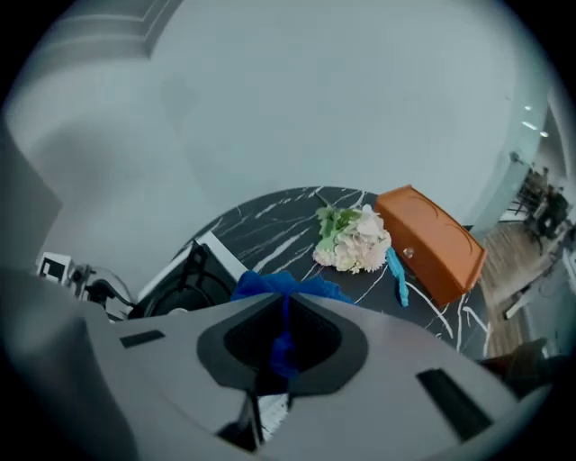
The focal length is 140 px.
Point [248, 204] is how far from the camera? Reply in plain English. By my estimate, point [248, 204] is 17.5 inches from the camera.
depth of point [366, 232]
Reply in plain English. Point [366, 232] appears at a camera distance of 7.6 inches.
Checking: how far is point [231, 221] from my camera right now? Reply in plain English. Point [231, 221] appears at a camera distance of 15.7 inches.
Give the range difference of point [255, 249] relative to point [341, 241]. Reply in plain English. Taking point [341, 241] as the reference, point [255, 249] is farther away by 3.8 inches.
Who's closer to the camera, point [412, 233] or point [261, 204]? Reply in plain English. From the camera's viewpoint, the closer of point [412, 233] and point [261, 204] is point [412, 233].
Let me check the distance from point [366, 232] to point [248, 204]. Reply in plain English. The distance of point [366, 232] from point [248, 204] is about 14.4 inches.
